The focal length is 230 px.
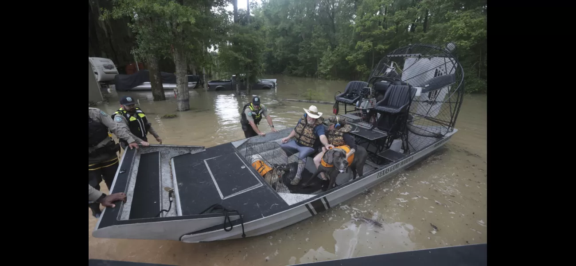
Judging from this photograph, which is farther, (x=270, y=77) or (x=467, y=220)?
(x=270, y=77)

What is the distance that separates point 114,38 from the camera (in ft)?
62.8

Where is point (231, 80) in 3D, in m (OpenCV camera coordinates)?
(-4.24, -3.91, 17.30)

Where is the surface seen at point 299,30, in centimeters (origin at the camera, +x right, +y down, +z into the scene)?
(158, -1377, 3091)

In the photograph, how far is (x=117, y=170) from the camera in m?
2.97

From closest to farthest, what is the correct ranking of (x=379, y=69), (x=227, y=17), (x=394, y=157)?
(x=394, y=157) < (x=379, y=69) < (x=227, y=17)

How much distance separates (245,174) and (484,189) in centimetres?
495

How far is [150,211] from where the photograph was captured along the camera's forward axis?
275 cm

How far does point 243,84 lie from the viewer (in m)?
18.5

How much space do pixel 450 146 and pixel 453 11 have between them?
12080 mm

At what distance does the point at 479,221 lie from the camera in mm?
3840

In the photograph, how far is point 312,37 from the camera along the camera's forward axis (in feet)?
99.1

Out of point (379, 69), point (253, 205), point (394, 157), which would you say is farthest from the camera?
point (379, 69)

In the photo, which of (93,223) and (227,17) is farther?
(227,17)

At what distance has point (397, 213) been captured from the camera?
397 cm

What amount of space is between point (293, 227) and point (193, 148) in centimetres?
229

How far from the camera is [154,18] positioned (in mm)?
8547

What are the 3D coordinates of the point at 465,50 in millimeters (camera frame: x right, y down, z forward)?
(10708, -4960, 13891)

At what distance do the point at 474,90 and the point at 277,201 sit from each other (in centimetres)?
1698

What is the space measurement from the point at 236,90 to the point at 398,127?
42.6 feet

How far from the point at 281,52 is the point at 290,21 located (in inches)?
168

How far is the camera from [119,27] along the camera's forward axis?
61.9 ft
